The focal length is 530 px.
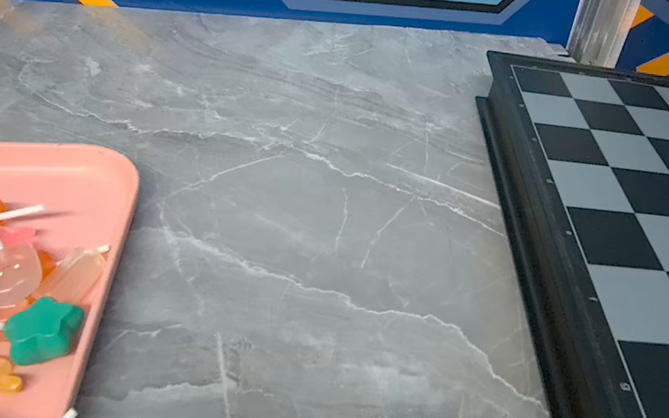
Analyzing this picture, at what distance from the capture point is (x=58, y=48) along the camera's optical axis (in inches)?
15.37

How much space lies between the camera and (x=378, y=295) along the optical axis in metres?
0.248

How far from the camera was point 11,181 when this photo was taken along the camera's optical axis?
0.926 feet

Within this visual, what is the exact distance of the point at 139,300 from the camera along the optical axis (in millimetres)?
239

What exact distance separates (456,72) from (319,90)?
0.120 metres

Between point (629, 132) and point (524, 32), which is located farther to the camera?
point (524, 32)

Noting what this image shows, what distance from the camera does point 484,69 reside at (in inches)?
16.90

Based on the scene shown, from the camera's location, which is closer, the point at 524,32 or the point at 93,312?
the point at 93,312

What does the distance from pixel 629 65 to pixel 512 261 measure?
1.077ft

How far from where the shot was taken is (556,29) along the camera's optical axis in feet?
1.689

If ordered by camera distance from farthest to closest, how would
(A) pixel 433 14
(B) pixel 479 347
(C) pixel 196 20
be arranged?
(A) pixel 433 14, (C) pixel 196 20, (B) pixel 479 347

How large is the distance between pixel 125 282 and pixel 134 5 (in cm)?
32.2

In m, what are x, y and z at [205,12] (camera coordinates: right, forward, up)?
(-0.115, 0.490, 0.170)

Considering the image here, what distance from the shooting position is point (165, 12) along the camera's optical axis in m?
0.450

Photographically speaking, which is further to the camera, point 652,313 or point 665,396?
point 652,313

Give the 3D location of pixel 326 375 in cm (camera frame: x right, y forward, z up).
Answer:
(-0.2, 21.7, -6.0)

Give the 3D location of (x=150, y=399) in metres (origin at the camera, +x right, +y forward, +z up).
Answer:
(-0.064, 0.209, -0.062)

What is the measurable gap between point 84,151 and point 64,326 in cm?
10.4

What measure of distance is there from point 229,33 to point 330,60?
0.085 m

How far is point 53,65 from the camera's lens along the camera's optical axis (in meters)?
0.373

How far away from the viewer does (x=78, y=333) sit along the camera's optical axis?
0.722ft

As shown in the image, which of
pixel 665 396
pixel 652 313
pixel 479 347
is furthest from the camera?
pixel 479 347

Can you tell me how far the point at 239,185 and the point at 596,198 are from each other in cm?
18.7
